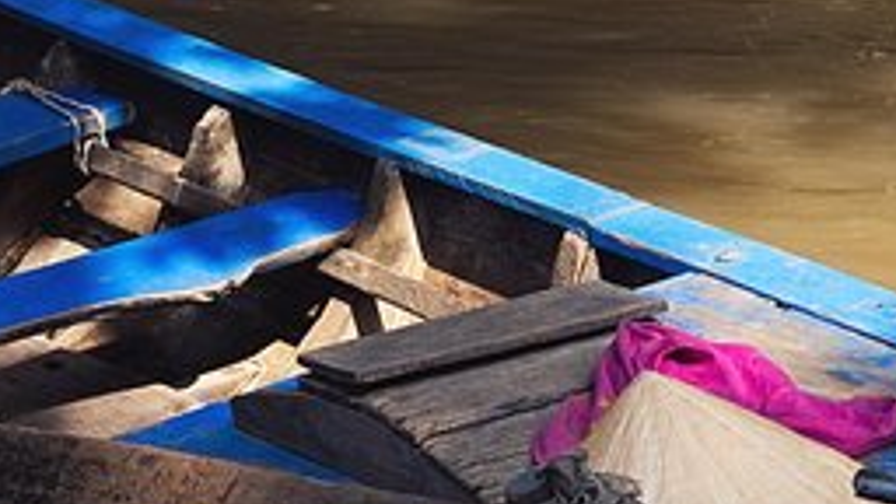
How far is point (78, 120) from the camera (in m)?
6.16
